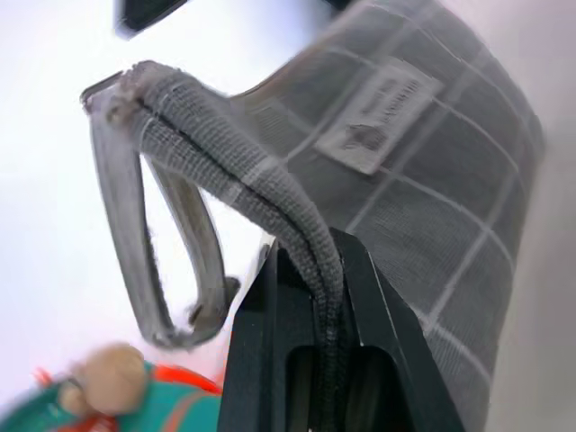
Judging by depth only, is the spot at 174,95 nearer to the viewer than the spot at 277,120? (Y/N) Y
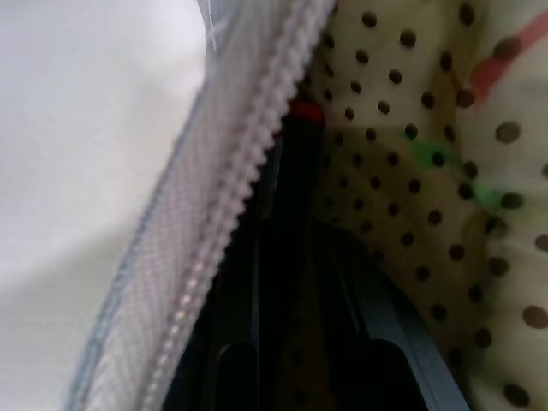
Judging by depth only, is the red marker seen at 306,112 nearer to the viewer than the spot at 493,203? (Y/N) N
